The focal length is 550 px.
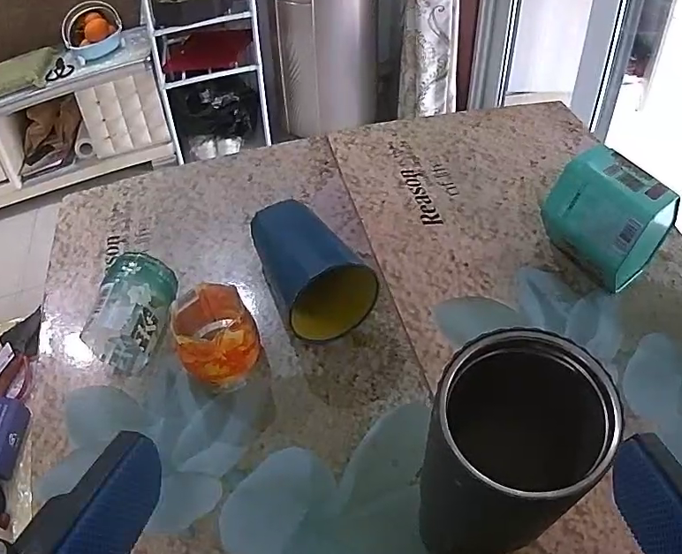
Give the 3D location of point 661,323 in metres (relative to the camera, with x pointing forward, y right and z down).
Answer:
(0.419, 0.280, 0.041)

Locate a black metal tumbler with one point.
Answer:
[518, 451]

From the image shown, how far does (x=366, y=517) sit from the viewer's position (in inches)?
13.12

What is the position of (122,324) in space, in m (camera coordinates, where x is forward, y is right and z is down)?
(0.385, -0.164, 0.035)

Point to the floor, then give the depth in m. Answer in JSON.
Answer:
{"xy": [12, 267], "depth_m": 1.480}

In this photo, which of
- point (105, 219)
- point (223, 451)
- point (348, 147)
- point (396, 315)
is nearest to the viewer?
point (223, 451)

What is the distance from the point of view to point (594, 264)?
1.423ft

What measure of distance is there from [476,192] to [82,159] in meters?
1.538

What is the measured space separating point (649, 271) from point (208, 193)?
1.479ft

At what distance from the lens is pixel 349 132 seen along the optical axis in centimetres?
61.9

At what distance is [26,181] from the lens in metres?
1.610

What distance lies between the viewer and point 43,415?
39.3cm

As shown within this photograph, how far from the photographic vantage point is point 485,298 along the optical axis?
449 millimetres

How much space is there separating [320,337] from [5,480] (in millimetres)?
549

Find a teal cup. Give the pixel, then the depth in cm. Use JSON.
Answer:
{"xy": [610, 217], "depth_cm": 40.3}

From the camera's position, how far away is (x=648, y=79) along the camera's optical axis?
1668mm

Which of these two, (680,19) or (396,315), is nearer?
(396,315)

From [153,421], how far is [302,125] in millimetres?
1485

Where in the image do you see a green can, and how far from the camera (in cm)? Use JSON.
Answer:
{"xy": [129, 314], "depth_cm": 38.9}

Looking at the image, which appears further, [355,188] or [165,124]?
[165,124]

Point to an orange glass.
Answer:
(217, 345)

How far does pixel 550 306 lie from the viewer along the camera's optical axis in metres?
0.438
